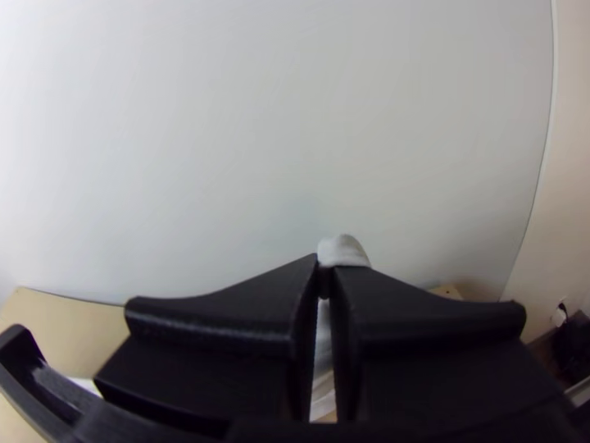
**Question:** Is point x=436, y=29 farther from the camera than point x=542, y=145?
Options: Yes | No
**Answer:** No

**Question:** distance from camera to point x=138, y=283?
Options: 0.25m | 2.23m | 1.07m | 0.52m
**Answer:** 0.52m

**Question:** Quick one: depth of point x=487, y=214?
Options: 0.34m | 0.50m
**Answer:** 0.50m

